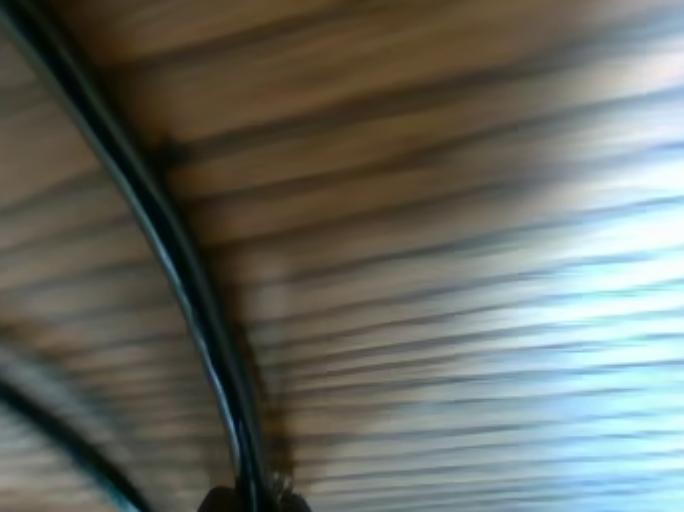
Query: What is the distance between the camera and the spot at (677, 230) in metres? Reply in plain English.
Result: The estimated depth of the spot at (677, 230) from the camera is 0.068 meters.
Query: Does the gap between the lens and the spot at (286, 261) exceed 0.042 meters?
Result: Yes
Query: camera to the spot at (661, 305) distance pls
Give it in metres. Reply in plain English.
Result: The spot at (661, 305) sits 0.073 meters from the camera.
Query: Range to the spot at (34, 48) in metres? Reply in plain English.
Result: The depth of the spot at (34, 48) is 0.062 meters.
